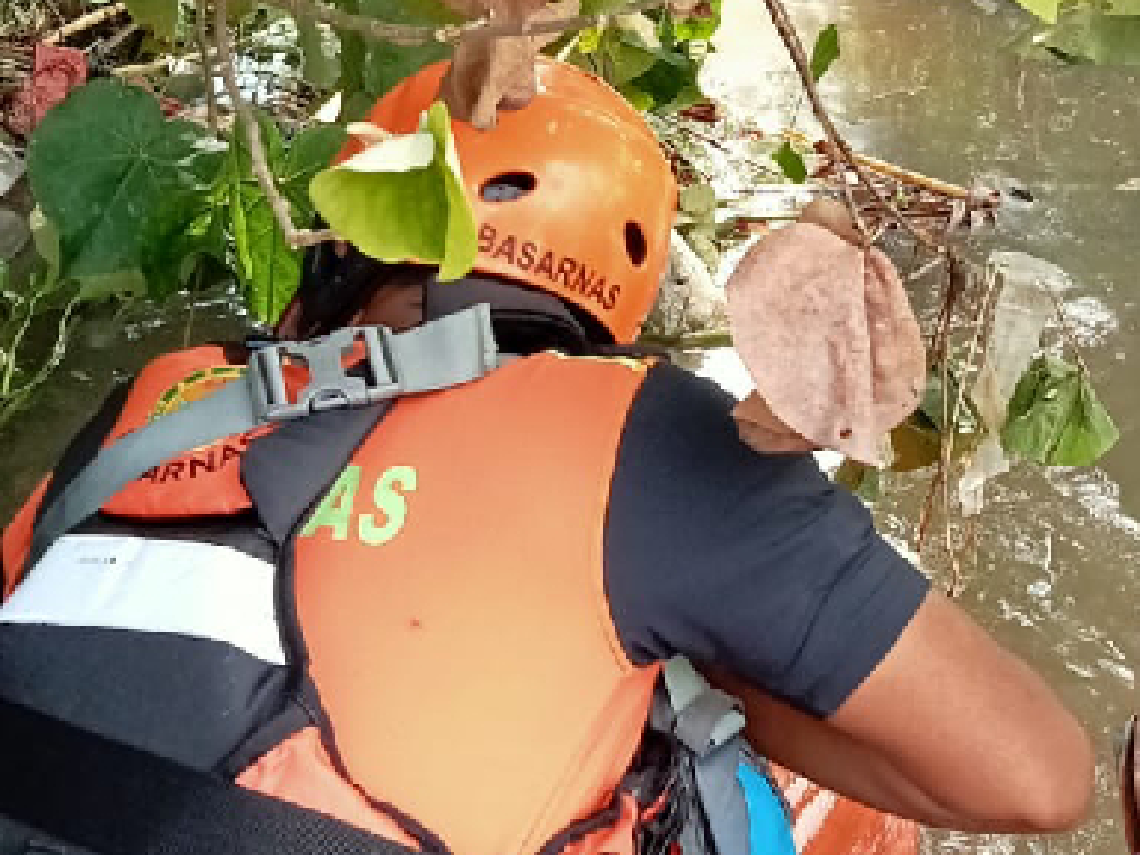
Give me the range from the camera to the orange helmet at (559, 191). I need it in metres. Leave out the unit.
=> 1.73
